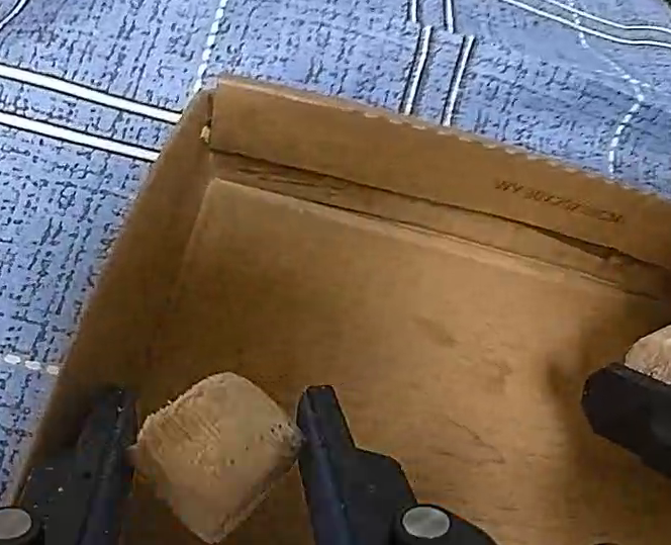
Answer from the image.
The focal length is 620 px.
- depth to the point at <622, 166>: 226 mm
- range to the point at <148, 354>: 146 mm
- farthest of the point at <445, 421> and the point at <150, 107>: the point at <150, 107>
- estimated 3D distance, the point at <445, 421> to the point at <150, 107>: 126 mm
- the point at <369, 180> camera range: 167 mm
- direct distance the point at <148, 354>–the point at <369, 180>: 74 mm
